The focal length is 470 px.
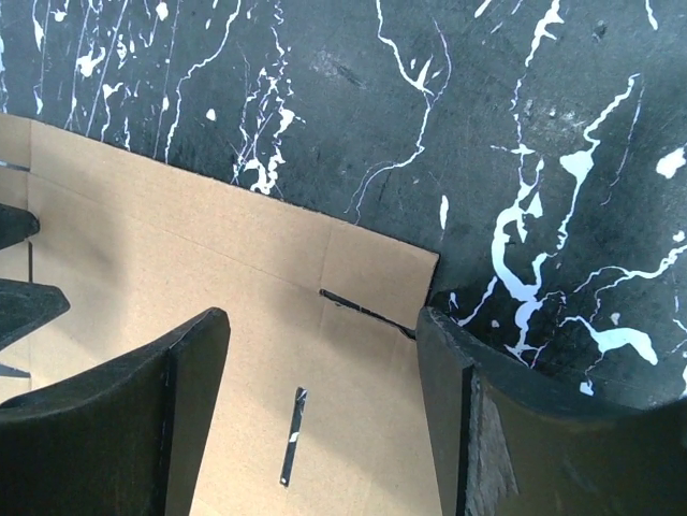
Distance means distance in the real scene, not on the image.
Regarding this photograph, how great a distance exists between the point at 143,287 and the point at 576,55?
200mm

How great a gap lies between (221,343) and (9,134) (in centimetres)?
21.4

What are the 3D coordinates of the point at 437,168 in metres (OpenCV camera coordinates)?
(0.029, -0.028, 0.144)

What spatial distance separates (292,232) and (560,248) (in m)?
0.092

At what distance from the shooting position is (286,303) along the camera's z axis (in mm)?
182

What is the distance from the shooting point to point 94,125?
0.223 metres

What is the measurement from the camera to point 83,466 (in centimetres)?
6.5

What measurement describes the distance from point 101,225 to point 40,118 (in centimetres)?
7.0

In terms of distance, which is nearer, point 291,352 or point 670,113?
point 670,113

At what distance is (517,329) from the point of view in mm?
140

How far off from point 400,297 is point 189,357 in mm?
74

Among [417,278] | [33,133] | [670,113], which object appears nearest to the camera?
[670,113]

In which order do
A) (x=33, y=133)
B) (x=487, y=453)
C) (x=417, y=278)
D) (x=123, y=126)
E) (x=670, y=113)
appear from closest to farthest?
(x=487, y=453)
(x=670, y=113)
(x=417, y=278)
(x=123, y=126)
(x=33, y=133)

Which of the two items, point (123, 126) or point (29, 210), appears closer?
point (123, 126)

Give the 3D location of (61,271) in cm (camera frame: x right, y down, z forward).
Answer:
(-15.7, 0.7, 25.7)

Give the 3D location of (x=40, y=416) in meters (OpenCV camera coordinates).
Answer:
(-0.040, 0.021, 0.060)

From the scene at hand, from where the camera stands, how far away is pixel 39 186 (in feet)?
0.835

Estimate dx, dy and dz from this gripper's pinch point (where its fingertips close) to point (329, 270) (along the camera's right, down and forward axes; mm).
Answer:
(3, -15, 21)

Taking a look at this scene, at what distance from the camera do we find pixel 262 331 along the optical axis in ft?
0.625

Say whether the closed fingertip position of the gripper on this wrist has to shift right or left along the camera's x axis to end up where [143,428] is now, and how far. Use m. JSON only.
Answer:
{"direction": "left", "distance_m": 0.029}

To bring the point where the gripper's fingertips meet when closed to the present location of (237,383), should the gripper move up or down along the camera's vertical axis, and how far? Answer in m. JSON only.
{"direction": "down", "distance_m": 0.035}

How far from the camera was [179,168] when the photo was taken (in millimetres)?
200

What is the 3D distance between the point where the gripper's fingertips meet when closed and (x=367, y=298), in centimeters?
2.3

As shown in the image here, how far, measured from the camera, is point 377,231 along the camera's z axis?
15.8 centimetres

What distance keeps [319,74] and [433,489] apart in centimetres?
15.0

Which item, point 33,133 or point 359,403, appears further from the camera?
point 33,133

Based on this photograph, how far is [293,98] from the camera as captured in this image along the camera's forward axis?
165 millimetres
